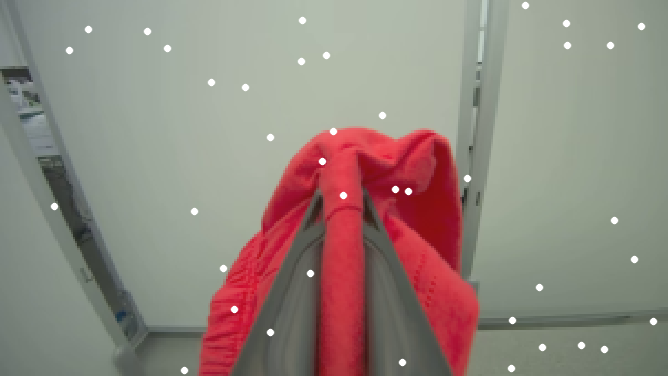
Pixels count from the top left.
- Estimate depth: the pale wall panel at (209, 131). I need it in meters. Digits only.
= 0.590
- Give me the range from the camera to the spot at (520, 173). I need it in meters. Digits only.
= 0.591
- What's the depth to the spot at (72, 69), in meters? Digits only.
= 0.560
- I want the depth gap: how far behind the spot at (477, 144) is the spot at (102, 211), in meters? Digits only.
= 0.101
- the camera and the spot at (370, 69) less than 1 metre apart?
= yes
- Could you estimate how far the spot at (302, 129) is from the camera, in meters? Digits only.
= 0.578
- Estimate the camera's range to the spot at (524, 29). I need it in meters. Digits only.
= 0.497
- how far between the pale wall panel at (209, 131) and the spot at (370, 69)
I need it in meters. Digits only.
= 0.391
